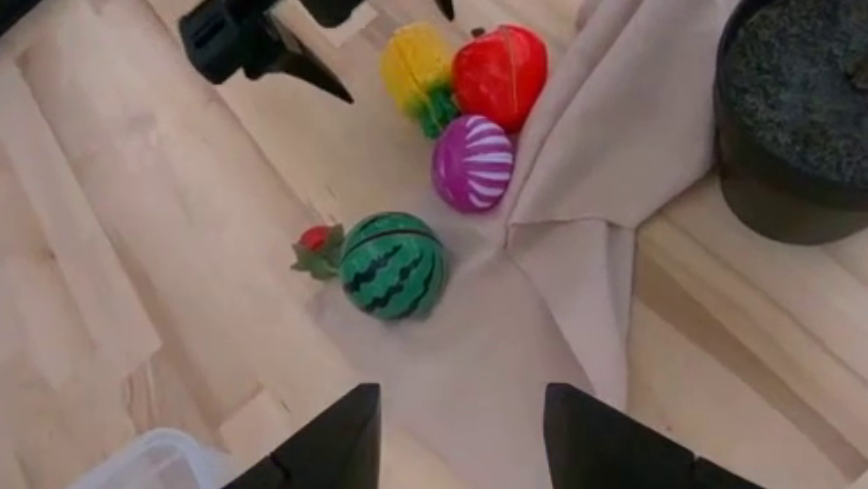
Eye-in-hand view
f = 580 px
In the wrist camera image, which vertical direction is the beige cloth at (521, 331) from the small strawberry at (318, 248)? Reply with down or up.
down
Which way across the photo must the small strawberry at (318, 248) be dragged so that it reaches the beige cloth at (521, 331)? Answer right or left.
right
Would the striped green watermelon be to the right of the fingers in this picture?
no
